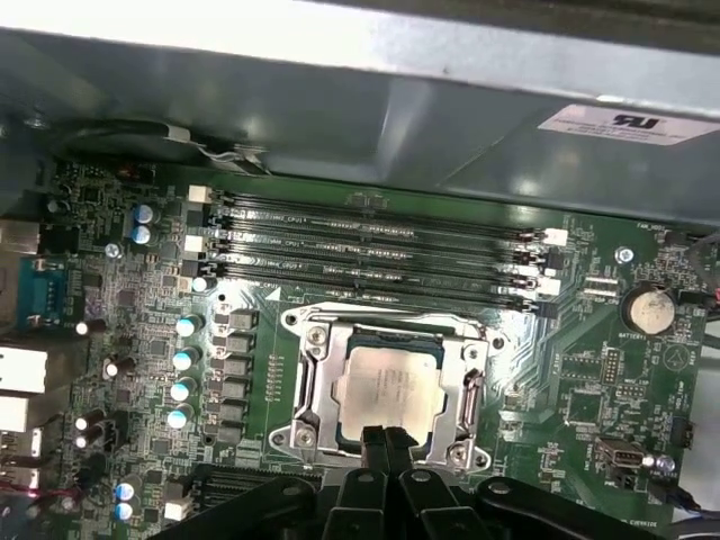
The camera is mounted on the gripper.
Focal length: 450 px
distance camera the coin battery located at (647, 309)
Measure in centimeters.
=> Estimated at 20 centimeters.
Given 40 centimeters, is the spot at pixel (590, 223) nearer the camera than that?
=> yes
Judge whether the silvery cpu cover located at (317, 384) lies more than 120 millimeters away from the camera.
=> yes
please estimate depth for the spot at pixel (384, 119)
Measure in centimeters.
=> That's 11 centimeters.
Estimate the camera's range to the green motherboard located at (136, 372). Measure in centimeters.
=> It's 20 centimeters away.
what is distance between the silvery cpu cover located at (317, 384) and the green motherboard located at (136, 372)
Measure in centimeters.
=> Estimated: 8 centimeters.
